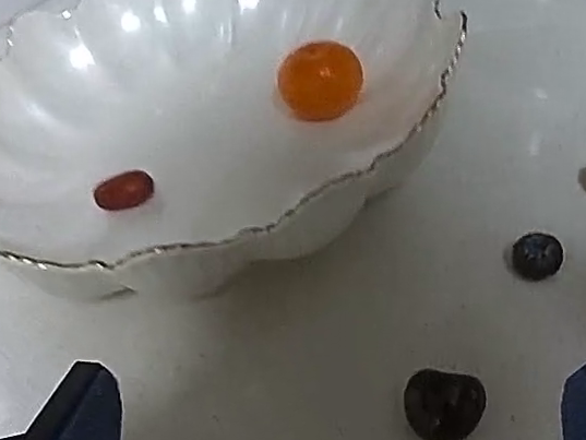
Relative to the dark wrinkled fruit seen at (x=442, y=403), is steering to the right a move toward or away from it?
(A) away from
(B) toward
(B) toward
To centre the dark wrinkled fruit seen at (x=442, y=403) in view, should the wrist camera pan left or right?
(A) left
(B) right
(B) right
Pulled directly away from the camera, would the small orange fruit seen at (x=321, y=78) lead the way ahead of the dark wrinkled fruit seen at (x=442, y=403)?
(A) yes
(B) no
(A) yes
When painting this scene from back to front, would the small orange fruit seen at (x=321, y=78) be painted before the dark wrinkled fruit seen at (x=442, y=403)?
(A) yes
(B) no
(A) yes
